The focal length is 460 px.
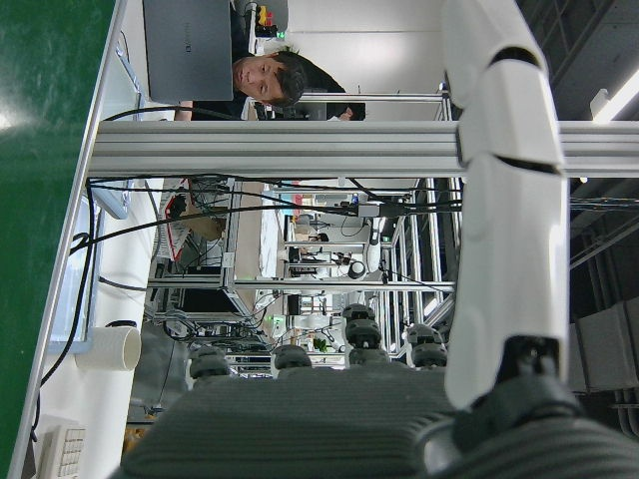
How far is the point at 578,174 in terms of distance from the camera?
529mm

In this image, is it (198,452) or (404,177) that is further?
(404,177)

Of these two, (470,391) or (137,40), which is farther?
(137,40)

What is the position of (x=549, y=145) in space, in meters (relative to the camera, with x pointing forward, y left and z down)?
(0.078, -0.038, -0.016)

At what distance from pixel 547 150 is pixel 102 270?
103.0 centimetres

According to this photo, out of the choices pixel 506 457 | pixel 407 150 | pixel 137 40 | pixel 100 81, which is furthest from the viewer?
pixel 137 40

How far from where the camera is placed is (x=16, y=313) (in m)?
0.290

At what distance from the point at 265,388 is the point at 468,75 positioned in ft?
0.250

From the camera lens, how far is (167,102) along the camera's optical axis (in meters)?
1.249

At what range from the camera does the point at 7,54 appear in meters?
0.279

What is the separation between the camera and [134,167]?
1.702ft

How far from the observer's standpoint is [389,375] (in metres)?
0.103

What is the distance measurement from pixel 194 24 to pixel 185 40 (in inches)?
1.82

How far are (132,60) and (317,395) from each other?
1.258 m

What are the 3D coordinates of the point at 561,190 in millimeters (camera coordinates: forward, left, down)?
(76, -40, -9)

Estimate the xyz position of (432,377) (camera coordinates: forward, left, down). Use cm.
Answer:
(10.1, -2.4, 2.9)

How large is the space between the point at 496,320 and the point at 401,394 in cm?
2.9

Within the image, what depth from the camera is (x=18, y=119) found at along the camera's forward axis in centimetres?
29.0

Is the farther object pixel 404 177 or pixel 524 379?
pixel 404 177

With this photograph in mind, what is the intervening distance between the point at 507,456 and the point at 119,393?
1.185 m

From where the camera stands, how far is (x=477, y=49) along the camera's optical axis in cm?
8.9

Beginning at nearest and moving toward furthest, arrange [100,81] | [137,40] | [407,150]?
1. [100,81]
2. [407,150]
3. [137,40]

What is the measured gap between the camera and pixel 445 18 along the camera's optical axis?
0.103 meters
